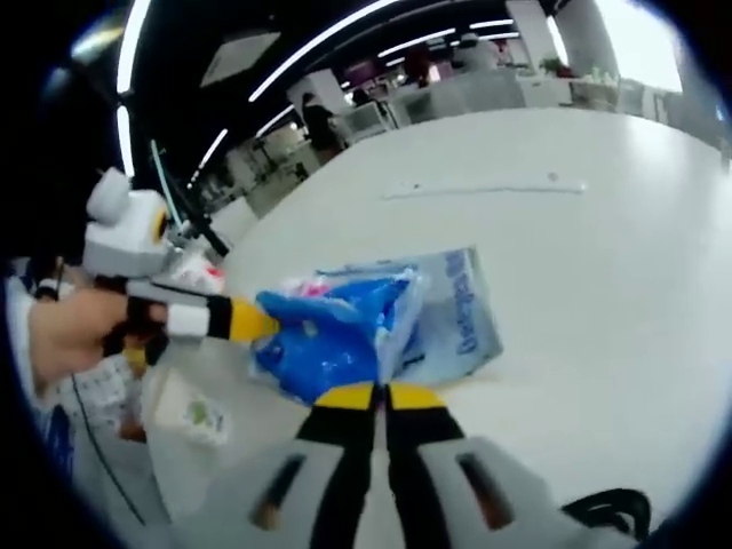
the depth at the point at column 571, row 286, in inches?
5.2 inches.
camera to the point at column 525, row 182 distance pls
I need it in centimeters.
24.2 centimeters.
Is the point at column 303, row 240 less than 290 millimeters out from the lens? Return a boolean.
False
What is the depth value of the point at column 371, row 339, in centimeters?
13.3 centimeters.
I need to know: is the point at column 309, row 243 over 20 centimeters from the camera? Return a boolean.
True
